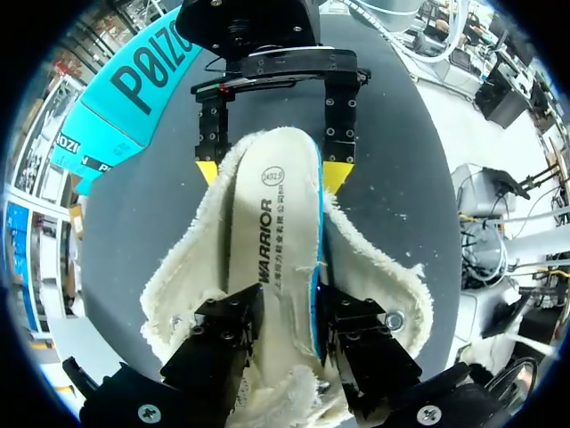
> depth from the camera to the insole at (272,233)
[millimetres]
111 millimetres
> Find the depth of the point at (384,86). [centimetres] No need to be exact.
17 centimetres
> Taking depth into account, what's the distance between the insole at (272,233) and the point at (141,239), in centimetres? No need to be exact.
18 centimetres
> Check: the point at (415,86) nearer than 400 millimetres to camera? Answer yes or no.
yes
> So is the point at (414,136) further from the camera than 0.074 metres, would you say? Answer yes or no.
yes
